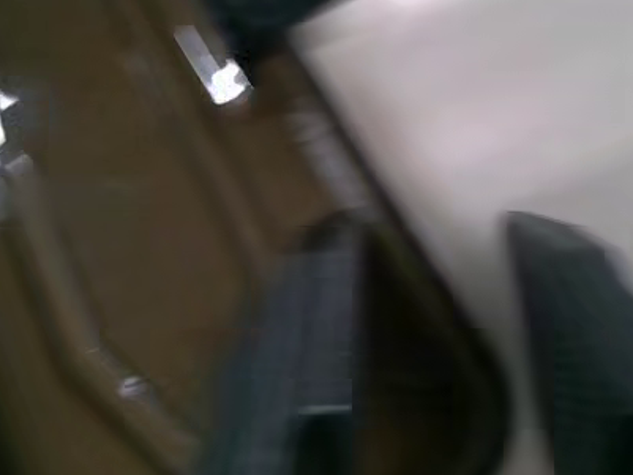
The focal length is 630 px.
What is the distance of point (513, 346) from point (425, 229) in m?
0.022

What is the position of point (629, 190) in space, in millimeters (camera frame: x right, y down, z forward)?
(53, -8, 103)

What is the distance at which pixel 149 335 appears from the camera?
0.099 meters

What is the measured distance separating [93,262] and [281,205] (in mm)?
32

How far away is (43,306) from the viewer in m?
0.102

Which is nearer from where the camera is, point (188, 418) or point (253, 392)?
point (253, 392)

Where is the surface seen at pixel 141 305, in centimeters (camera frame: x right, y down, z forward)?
(-2.8, 1.1, 10.1)

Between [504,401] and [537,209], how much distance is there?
3.7cm

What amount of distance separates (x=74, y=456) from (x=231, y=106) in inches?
2.36

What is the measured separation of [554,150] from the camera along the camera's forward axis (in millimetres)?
108

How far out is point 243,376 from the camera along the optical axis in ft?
0.214

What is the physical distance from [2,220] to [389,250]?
2.59 inches

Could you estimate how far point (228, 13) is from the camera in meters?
0.109

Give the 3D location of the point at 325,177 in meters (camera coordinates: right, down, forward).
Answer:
(0.002, -0.010, 0.102)

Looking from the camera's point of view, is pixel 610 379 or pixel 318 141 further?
pixel 318 141

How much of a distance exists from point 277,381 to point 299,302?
12 millimetres

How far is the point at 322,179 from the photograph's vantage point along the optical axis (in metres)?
0.102

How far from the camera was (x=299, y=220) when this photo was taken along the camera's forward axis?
10.1 cm

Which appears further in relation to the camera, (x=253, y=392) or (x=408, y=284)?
(x=408, y=284)

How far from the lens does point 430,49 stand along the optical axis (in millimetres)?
117

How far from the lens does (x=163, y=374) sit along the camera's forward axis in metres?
0.097
